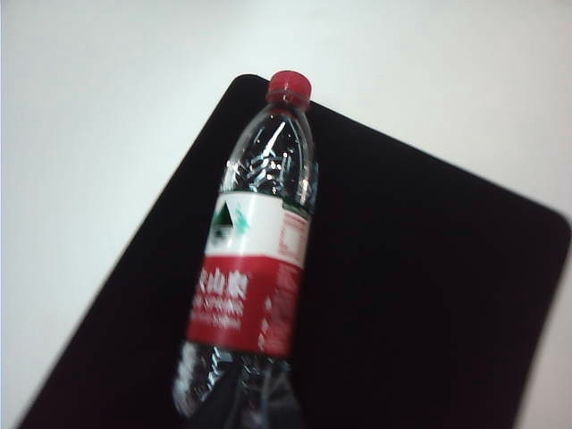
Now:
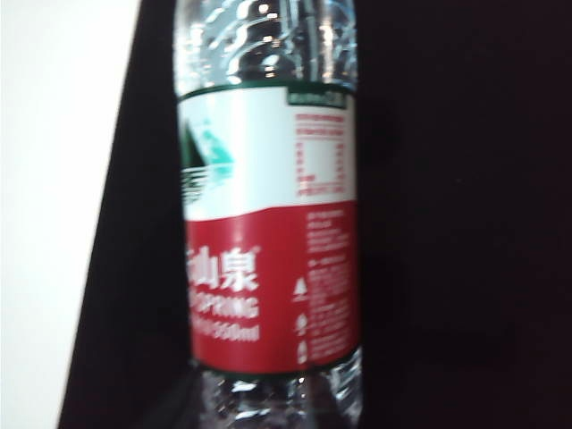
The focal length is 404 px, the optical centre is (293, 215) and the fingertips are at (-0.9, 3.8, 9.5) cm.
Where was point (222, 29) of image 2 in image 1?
[255, 166]
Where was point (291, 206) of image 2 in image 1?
[273, 257]
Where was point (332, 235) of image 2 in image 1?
[289, 281]
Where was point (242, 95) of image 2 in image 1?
[261, 197]
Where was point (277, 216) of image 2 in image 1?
[265, 260]
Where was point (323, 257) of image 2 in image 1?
[283, 291]
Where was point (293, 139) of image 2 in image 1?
[281, 224]
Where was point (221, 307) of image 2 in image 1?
[221, 304]
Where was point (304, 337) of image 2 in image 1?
[265, 335]
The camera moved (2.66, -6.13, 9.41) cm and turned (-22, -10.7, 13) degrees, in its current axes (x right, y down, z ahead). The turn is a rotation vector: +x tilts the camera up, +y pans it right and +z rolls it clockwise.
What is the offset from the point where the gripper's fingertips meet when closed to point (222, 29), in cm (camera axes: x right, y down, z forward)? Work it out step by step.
Match in image 1: (255, 166)
Lens distortion: small
Without the rotation = (255, 166) rotated by (22, 10.7, -13) degrees = (300, -4)
Disparity in x = 300 - 222 = 78 px
Pixels from centre = 300 - 293 = 7 px
Depth = (focal length · move right - pixels from centre · move ahead) / disparity = (404 · 2.66 - 7 · 9.41) / 78 = (1074.64 - 65.87) / 78 = 1008.77 / 78 = 12.9 cm
Right of the camera = (x - centre x) · depth / focal length = (222 - 293) · 12.9 / 404 = -2.3 cm
Down from the camera = (y - centre y) · depth / focal length = (29 - 215) · 12.9 / 404 = -5.9 cm
Offset = (right, down, depth) - fingertips = (-2.3, -5.9, 12.9) - (-0.9, 3.8, 9.5) = (-1.4, -9.7, 3.4) cm
Between the fingers? no
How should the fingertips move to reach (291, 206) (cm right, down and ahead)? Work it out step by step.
Match in image 1: (273, 257)
Lens distortion: small
Without the rotation = (273, 257) rotated by (22, 10.7, -13) degrees = (342, 94)
Disparity in y = 94 - 206 = -112 px
Pixels from centre = 94 - 215 = -121 px
Depth = (focal length · move down - pixels from centre · move ahead) / disparity = (404 · (-6.13) - (-121) · 9.41) / (-112) = (-2476.52 - (-1138.61)) / (-112) = -1337.91 / (-112) = 11.9 cm
Right of the camera = (x - centre x) · depth / focal length = (291 - 293) · 11.9 / 404 = -0.1 cm
Down from the camera = (y - centre y) · depth / focal length = (206 - 215) · 11.9 / 404 = -0.3 cm
Offset = (right, down, depth) - fingertips = (-0.1, -0.3, 11.9) - (-0.9, 3.8, 9.5) = (0.8, -4.1, 2.4) cm
Between the fingers? no
